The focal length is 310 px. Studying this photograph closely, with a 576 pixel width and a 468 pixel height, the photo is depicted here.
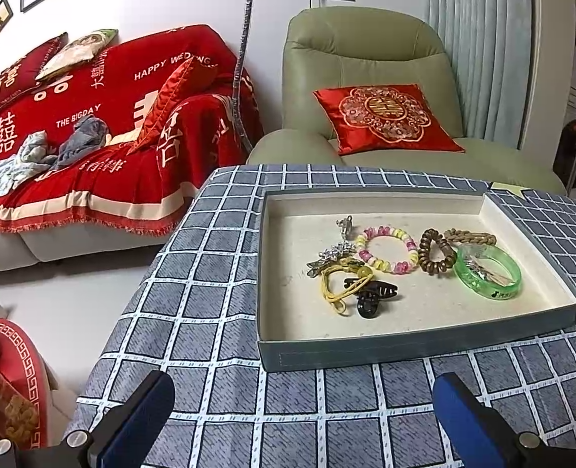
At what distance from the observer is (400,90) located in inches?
40.25

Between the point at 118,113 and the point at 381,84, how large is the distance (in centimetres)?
122.1

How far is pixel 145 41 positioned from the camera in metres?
1.22

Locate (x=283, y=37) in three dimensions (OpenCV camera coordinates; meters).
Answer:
(-0.038, -1.083, 1.437)

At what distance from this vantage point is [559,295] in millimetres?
213

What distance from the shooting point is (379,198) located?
35.8 cm

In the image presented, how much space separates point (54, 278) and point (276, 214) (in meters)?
1.41

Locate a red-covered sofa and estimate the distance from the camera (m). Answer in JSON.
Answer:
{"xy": [119, 180], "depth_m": 0.912}

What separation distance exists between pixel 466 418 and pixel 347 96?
1.10m

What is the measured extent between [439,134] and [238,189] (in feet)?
2.58

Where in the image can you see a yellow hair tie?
[334,288]

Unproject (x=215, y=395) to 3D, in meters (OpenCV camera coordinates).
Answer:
(-0.050, 0.106, 0.183)

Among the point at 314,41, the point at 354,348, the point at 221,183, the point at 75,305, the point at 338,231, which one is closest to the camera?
the point at 354,348

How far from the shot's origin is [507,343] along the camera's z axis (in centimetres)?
19.6

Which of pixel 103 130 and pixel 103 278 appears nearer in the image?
pixel 103 278

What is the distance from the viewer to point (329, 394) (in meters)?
0.18

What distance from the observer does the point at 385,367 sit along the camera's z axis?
0.19 metres

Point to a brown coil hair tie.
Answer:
(436, 251)

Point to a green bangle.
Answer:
[489, 274]

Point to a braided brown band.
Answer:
(470, 236)

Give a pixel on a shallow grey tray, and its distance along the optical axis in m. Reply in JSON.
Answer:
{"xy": [364, 355], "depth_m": 0.186}

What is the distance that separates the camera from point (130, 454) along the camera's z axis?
56 millimetres

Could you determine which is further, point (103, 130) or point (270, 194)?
point (103, 130)
